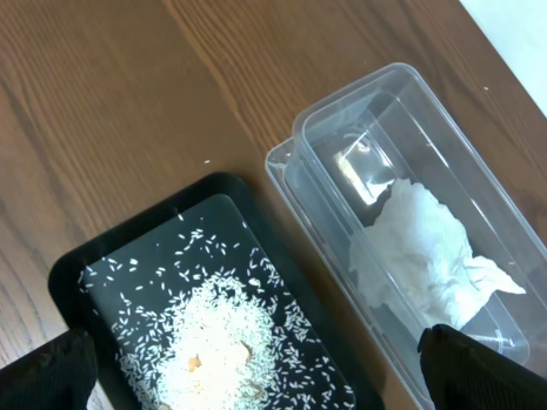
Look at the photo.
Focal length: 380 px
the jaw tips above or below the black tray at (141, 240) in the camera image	below
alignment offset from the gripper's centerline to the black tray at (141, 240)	left 11.0 centimetres / down 11.4 centimetres
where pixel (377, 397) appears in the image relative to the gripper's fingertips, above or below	below
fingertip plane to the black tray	24.8 centimetres
